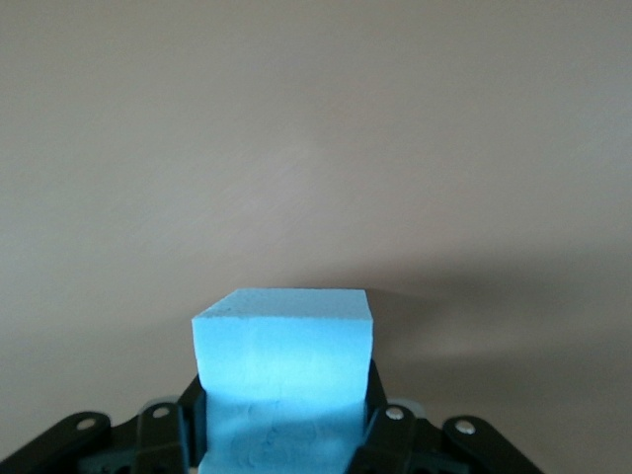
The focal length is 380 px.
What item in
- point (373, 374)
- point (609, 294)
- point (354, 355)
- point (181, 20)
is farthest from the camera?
point (181, 20)

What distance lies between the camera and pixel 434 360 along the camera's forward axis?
0.195 m

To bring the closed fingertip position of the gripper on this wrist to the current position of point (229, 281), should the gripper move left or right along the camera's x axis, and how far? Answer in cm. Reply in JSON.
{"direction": "left", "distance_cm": 3.7}

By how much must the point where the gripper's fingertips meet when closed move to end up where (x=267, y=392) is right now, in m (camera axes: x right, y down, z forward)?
(-0.006, -0.010, -0.041)

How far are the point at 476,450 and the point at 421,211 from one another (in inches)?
4.73

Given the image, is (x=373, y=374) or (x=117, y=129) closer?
(x=373, y=374)

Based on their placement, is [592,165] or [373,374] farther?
[592,165]

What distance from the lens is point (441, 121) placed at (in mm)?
194

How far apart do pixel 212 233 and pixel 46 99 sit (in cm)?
12.3

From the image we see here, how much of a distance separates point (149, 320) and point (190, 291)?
0.028 metres

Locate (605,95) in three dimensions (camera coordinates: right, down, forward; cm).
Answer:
(14.2, -7.1, 18.7)

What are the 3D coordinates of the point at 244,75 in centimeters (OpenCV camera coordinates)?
(-4.0, -8.7, 20.4)

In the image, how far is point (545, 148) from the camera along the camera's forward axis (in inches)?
7.45

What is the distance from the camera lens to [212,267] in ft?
0.674

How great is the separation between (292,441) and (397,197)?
0.124 m

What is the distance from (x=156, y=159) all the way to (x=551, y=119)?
20.7cm

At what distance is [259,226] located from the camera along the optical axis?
203 millimetres

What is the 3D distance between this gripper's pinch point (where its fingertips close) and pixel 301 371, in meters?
0.045

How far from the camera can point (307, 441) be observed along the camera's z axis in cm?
12.3

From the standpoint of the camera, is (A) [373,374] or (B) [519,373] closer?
(A) [373,374]

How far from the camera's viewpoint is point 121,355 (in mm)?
209

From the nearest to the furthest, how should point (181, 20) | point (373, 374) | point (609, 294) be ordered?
point (373, 374) < point (609, 294) < point (181, 20)

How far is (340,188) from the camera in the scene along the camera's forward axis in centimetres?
19.9

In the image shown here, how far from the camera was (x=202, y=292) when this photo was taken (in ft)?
0.675

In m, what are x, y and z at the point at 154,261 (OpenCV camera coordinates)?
(-0.090, 0.012, 0.208)

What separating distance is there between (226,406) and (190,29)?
19.2 cm

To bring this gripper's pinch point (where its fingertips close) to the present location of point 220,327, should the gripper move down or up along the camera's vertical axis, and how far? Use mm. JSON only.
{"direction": "up", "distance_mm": 32}
